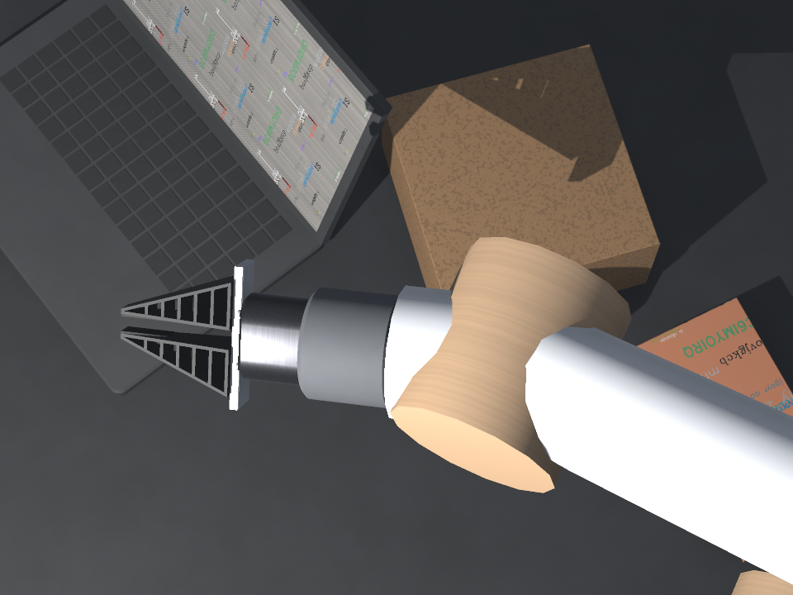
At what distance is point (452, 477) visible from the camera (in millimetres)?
1616

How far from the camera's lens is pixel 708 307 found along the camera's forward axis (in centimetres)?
166.1

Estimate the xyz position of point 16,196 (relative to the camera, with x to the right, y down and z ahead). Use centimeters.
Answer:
(-31.7, -8.4, 167.9)

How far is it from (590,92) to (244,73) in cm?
27.9

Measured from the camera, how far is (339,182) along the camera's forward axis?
1.60 metres

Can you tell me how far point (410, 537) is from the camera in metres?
1.60

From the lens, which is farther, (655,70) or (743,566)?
(655,70)

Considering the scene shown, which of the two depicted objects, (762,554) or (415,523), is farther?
(415,523)

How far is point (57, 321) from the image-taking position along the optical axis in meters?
1.65

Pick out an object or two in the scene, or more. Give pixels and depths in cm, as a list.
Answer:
- box (519, 169): 159.5 cm

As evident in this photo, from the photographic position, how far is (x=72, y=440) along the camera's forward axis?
63.97 inches

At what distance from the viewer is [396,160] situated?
1630 mm

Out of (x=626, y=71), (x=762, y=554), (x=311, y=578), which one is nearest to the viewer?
(x=762, y=554)

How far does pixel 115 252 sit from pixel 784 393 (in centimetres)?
55.5

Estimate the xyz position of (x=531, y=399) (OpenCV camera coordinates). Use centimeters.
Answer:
(7.8, 5.9, 117.0)

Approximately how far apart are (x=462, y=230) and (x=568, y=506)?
238mm

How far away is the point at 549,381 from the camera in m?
1.16

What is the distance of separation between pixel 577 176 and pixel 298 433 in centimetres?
30.5
